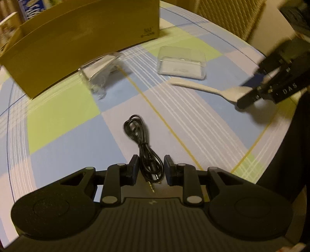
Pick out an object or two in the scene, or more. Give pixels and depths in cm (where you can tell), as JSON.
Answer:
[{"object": "clear plastic box", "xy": [182, 63]}, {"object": "large brown cardboard box", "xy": [77, 38], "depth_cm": 18.9}, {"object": "crumpled clear packet", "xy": [98, 72]}, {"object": "spoon", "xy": [209, 88], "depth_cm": 22.7}, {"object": "coiled black audio cable", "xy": [142, 147]}]

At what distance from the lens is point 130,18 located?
0.222m

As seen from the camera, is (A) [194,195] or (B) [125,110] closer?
(A) [194,195]

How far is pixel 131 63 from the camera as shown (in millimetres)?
262

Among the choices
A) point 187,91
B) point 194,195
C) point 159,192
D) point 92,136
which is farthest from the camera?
point 187,91

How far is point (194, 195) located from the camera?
2.51 inches

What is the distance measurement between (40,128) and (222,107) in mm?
313

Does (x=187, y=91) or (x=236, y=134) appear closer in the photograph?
(x=236, y=134)

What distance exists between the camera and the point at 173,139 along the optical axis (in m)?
0.189

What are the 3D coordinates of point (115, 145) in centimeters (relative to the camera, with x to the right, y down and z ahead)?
(-5.4, 2.8, 18.3)

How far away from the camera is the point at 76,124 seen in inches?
7.74

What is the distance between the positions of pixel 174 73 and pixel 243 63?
193mm

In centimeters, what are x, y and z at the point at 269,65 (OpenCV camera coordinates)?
(20.4, -10.5, 18.1)

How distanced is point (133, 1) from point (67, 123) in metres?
0.246

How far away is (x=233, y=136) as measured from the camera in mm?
191

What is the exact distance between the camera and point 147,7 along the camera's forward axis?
22.0cm

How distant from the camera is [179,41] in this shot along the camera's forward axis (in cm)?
30.8
